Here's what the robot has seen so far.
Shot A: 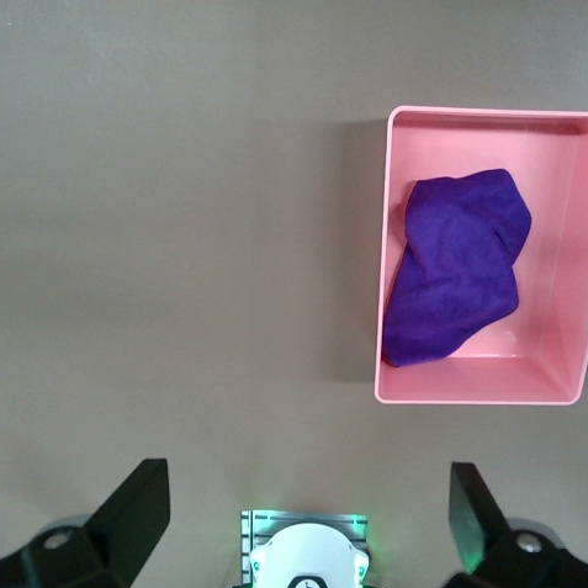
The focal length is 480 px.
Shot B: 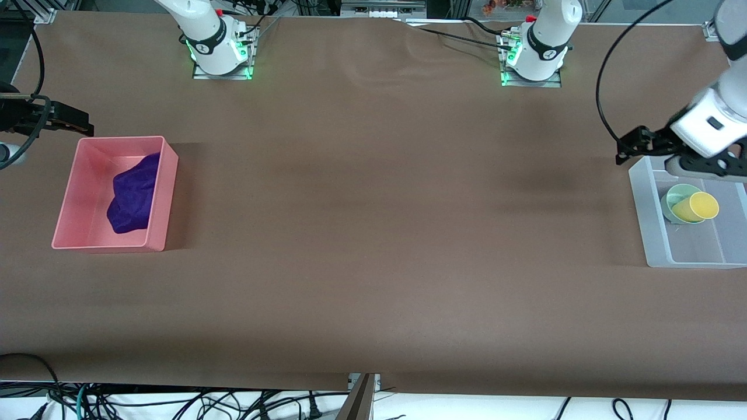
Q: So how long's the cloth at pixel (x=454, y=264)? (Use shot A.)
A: 23.7 cm
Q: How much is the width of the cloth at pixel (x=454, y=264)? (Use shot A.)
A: 14.0 cm
